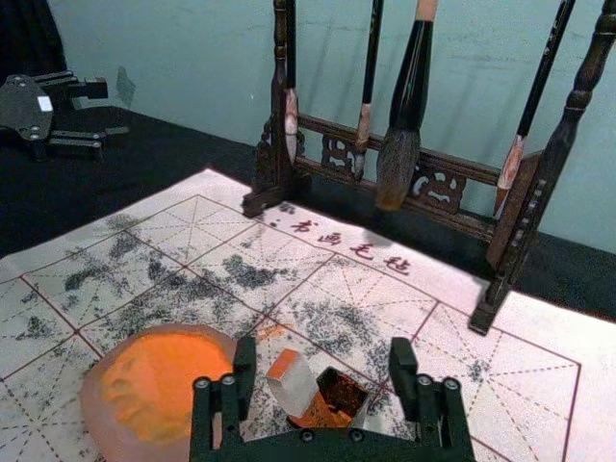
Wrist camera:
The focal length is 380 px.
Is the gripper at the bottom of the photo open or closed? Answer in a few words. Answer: It is open.
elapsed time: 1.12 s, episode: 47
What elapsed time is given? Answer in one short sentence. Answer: The elapsed time is 1.12 s.
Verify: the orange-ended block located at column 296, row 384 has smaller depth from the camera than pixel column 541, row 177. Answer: Yes.
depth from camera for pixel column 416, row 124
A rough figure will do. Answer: 0.28 meters.
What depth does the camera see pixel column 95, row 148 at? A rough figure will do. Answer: 0.30 meters.
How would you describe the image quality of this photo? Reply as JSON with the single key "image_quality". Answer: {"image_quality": "somewhat grainy"}
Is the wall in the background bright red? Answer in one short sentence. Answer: No, the wall is a pale blue-green.
